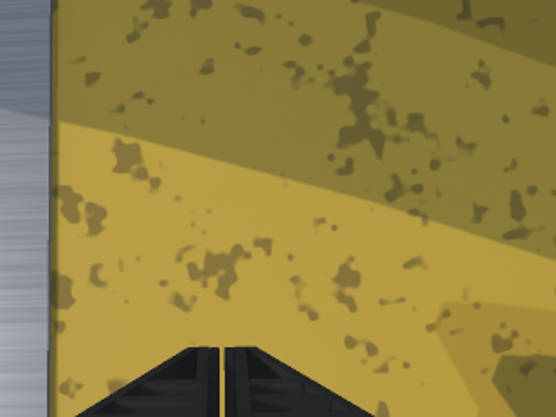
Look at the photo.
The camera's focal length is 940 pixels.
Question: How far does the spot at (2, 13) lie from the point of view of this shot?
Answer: Its depth is about 0.212m.

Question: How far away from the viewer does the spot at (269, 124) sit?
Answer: I'd say 0.208m.

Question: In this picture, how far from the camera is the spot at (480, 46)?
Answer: 0.209m from the camera.

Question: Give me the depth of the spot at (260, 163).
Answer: 0.207m or so.

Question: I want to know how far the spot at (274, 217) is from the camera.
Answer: It's about 0.206m away.

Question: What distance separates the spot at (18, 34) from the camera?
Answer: It's 0.211m away.

